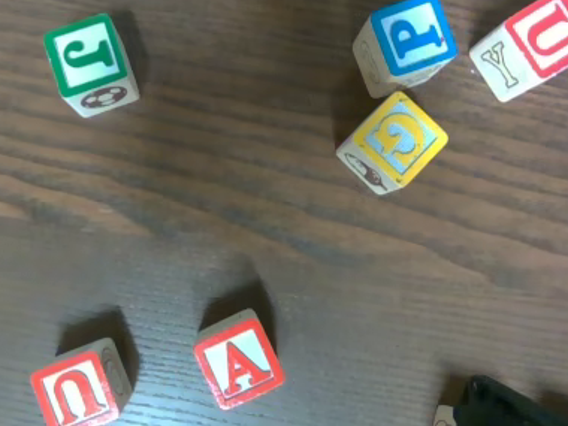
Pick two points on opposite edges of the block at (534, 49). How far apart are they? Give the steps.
True size ≈ 3.0 cm
Edges: (513, 15), (551, 76)
Size in the image = sqrt((551 - 513)^2 + (76 - 15)^2) = 72 px
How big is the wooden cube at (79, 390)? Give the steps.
True size ≈ 3.8 cm
Edges: (41, 406), (125, 372)
Size in the image = sqrt((125 - 41)^2 + (406 - 372)^2) = 91 px
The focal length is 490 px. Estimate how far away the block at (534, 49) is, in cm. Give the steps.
Distance = focal length * true size / size in the image = 490 * 3.0 / 72 = 20.4 cm
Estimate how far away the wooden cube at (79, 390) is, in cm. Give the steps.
Distance = focal length * true size / size in the image = 490 * 3.8 / 91 = 20.5 cm
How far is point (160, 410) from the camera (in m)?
0.23
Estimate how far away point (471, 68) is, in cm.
23.2
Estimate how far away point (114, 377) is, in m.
0.21
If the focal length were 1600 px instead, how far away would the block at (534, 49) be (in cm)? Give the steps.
Distance = focal length * true size / size in the image = 1600 * 3.0 / 72 = 66.7 cm
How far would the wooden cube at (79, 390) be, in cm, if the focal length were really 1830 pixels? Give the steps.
Distance = focal length * true size / size in the image = 1830 * 3.8 / 91 = 76.4 cm
